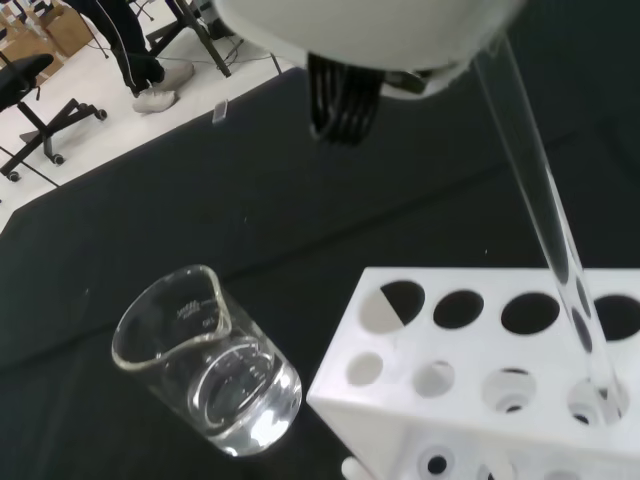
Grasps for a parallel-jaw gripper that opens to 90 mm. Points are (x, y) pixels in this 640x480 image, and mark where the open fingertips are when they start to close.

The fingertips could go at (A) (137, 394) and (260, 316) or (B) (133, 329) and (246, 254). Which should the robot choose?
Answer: A

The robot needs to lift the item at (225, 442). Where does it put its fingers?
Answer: [[133, 406], [252, 288]]

